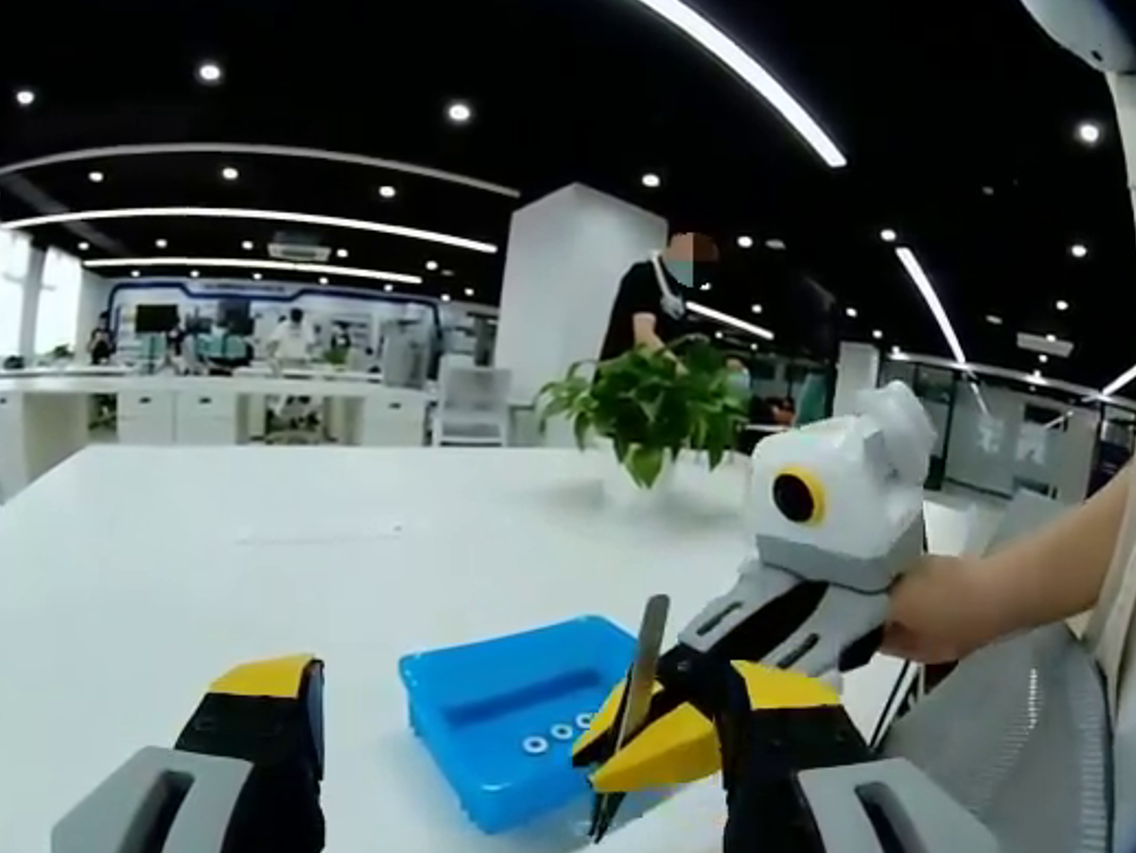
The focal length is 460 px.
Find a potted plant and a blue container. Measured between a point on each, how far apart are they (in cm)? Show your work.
Potted plant: pixel (665, 402), depth ≈ 74.7 cm
Blue container: pixel (498, 709), depth ≈ 28.8 cm
Difference in the image plane ≈ 35.5 cm
Depth difference = 74.7 - 28.8 = 45.9 cm
Straight-line distance = √(difference in the image plane² + depth difference²) = √(35.5² + 45.9²) = 58.0 cm
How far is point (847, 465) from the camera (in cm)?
14.5
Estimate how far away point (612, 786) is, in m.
0.13
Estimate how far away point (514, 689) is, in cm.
30.5
